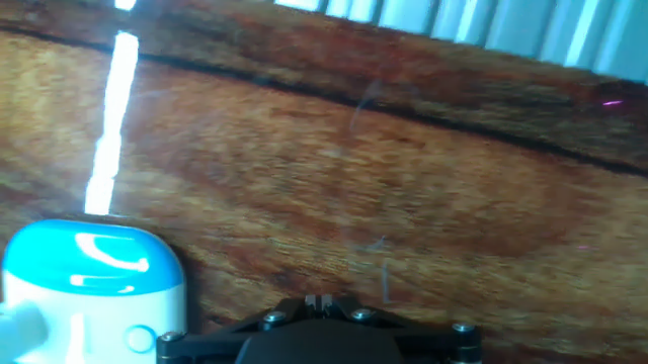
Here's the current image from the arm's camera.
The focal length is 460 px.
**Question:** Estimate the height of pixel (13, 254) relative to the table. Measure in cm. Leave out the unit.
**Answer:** 3.0

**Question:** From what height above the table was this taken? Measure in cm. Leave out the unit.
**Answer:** 33.9

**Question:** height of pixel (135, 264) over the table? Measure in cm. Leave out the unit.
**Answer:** 2.8

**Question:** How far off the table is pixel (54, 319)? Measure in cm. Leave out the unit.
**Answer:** 3.6

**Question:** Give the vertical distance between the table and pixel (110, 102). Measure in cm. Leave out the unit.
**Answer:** 0.0

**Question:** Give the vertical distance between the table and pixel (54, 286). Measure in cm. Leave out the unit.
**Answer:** 3.3

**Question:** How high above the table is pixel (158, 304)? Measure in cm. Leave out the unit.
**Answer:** 3.1

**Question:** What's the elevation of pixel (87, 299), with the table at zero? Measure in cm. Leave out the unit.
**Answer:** 3.4

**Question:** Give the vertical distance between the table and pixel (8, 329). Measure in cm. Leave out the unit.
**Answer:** 6.4

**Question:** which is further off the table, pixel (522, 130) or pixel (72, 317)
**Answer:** pixel (72, 317)

